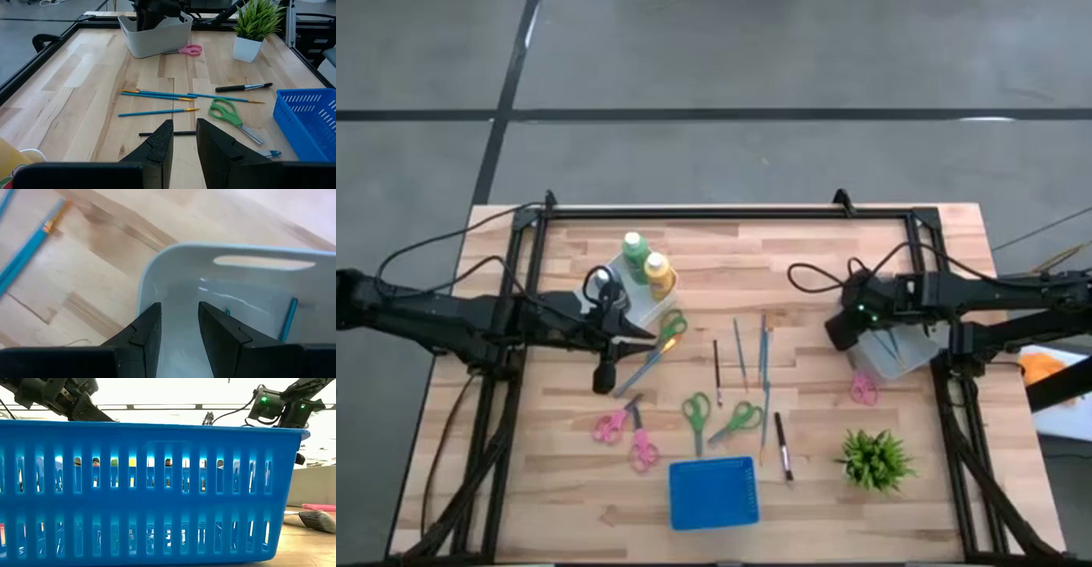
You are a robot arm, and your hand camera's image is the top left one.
Which way to the dark brush at <244, 86> from the tool tip, left or right? Answer in a sentence.
To grasp the dark brush at <244, 86>, the jaws have to slide right.

From the fingertips, how far forward (along the gripper axis) is the dark brush at <244, 86> (cm)? Answer in a sentence.
Along the tool axis, the dark brush at <244, 86> sits beyond the tool tip by 27.8 cm.

